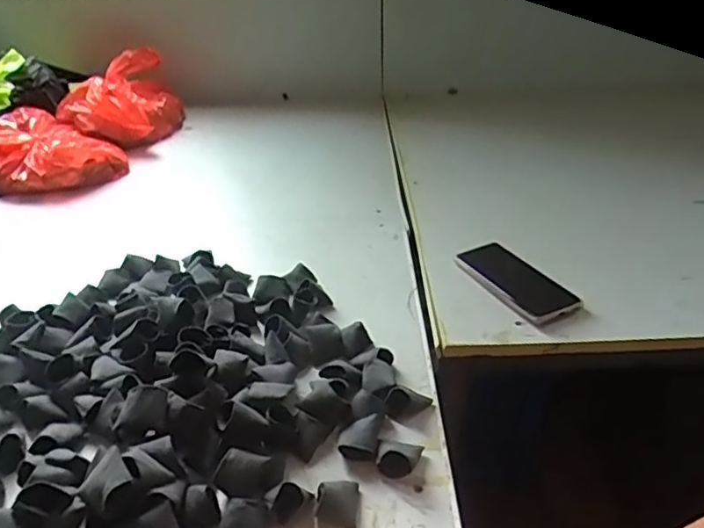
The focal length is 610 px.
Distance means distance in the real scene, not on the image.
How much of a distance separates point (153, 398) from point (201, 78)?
3.422 feet

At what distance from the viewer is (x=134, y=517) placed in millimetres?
466

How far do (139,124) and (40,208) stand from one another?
26.8 cm

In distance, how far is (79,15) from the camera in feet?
4.502

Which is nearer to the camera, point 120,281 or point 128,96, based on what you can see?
point 120,281

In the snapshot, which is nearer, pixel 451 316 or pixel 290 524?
pixel 290 524

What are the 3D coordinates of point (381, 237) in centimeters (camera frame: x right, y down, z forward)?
(4.3, -3.8, 87.7)

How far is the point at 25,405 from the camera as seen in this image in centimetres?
60.0

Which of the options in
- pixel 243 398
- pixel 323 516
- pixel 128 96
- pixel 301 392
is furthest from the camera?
pixel 128 96

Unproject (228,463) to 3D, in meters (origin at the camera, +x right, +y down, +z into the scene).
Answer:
(-0.105, 0.170, 0.517)

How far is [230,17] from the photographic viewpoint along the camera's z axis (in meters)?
1.218

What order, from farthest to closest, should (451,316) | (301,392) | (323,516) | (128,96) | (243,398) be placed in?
(128,96)
(451,316)
(301,392)
(243,398)
(323,516)

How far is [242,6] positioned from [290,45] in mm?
119

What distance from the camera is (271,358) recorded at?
62.8 centimetres

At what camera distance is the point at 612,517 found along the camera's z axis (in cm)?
94.9

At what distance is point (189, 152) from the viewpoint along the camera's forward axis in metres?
1.107

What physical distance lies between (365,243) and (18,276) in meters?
0.465

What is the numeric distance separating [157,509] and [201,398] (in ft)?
0.367

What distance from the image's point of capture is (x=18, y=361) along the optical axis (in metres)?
0.643

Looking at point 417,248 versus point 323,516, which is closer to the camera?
point 323,516

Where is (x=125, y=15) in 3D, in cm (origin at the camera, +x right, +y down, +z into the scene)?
(-50.3, -55.1, 134.6)

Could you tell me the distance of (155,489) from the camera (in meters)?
0.477

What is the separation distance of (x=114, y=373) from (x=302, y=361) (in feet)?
0.627
